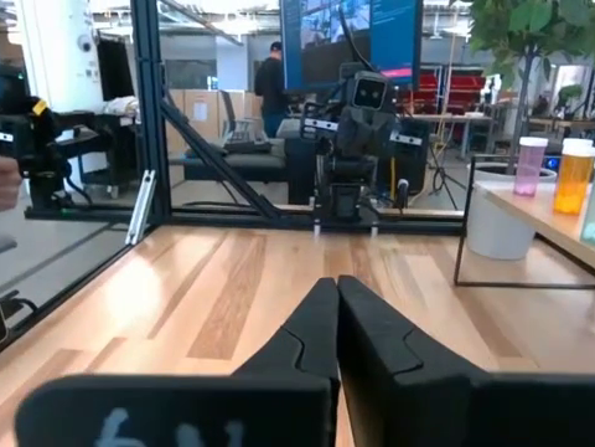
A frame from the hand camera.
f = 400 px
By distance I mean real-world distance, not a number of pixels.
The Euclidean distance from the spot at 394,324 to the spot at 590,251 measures 0.285 m.
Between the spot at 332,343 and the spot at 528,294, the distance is 0.528 m.
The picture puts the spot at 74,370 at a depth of 0.362 m.
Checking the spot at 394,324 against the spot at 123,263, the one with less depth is the spot at 394,324.
